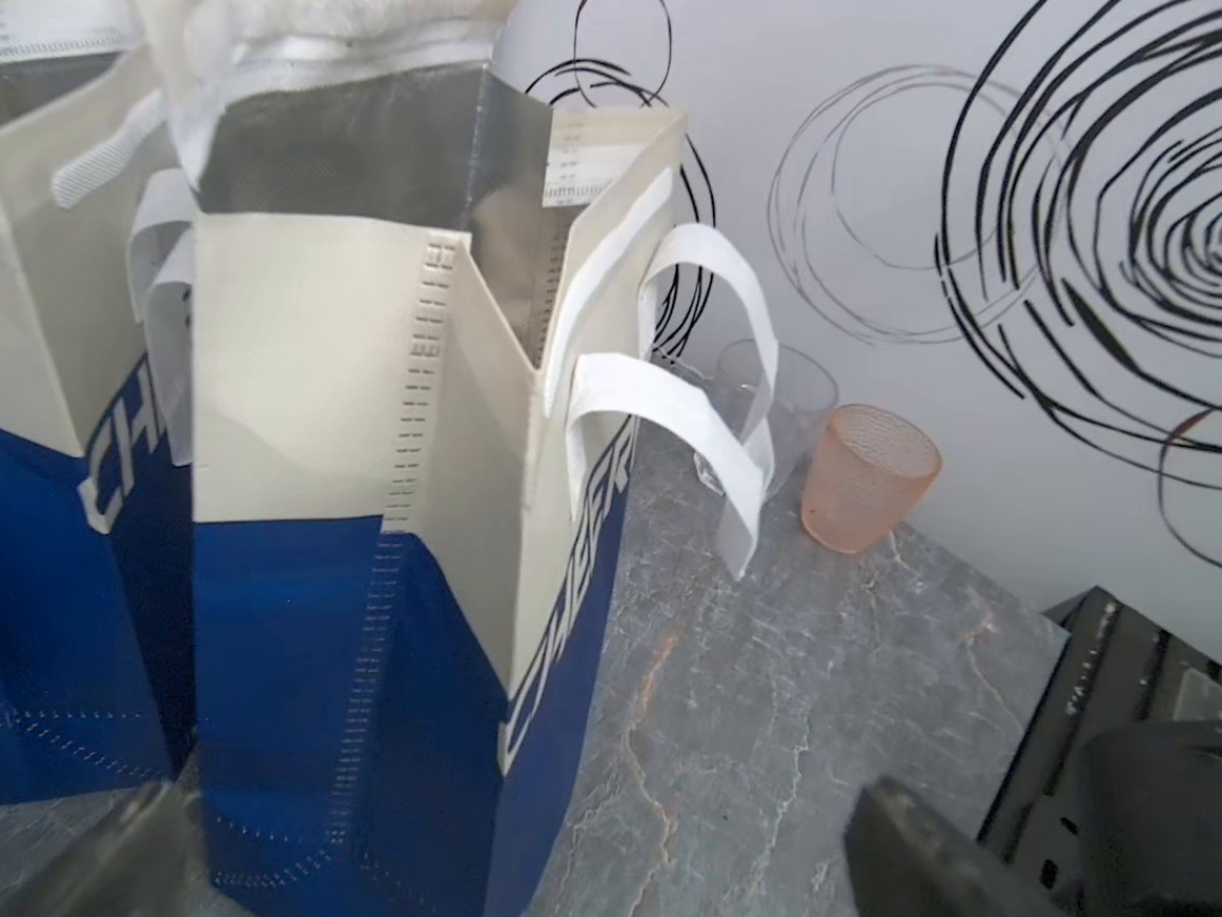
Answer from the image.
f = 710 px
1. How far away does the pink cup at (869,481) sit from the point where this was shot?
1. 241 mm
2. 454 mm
2.
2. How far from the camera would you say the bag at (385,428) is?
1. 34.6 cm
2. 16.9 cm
2.
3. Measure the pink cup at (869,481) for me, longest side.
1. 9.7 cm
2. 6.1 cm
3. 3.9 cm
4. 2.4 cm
1.
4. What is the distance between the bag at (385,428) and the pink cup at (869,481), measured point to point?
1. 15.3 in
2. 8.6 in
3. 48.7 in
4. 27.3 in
1.
